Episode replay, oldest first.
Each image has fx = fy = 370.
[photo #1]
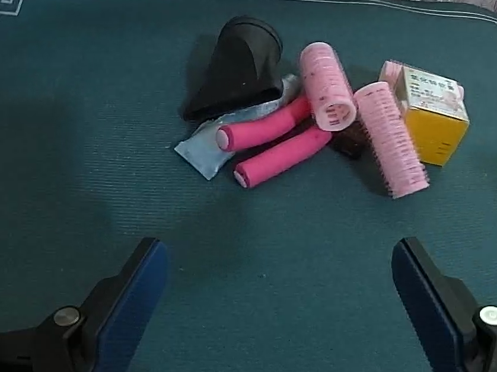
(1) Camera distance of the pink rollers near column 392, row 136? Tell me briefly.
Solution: About 20.7 cm from the camera.
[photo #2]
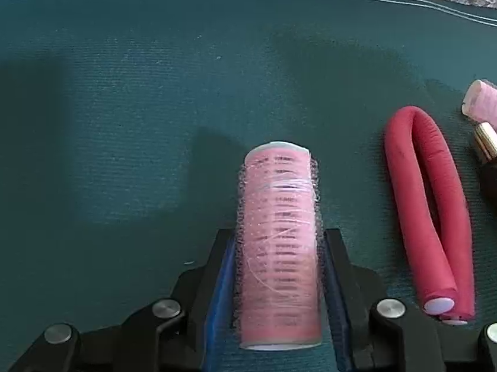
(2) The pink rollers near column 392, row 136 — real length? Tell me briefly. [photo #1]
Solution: Around 7.1 cm long.
